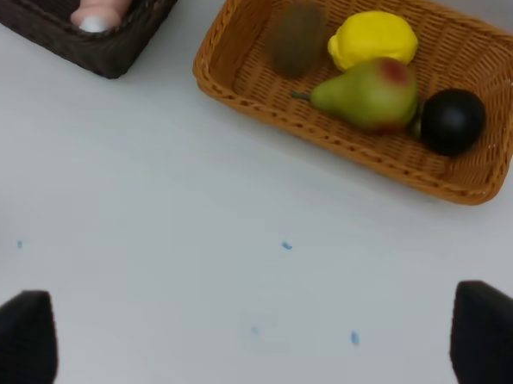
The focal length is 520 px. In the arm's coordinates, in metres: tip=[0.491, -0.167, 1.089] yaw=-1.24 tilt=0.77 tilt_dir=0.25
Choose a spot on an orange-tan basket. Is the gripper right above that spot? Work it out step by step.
Orange-tan basket: pixel (220, 65)
Spot straight below the gripper: (209, 366)
Gap right in the picture ≈ 0.007 m
Gap up in the picture ≈ 0.283 m
Picture right, in the arm's axes = (cos(yaw), sin(yaw)) = (cos(-1.24), sin(-1.24)) = (0.325, -0.946)
Picture up, in the arm's axes = (-sin(yaw), cos(yaw)) = (0.946, 0.325)
Move = gap right × picture right + gap up × picture up = 0.007 × (0.325, -0.946) + 0.283 × (0.946, 0.325) = (0.270, 0.085) m
New position = tip + move = (0.491, -0.167) + (0.270, 0.085) = (0.761, -0.082) m
Distance to move = √(0.270² + 0.085²) = 0.283 m
Lined up (within 0.02 m)? 0.283 ≥ 0.02, so no
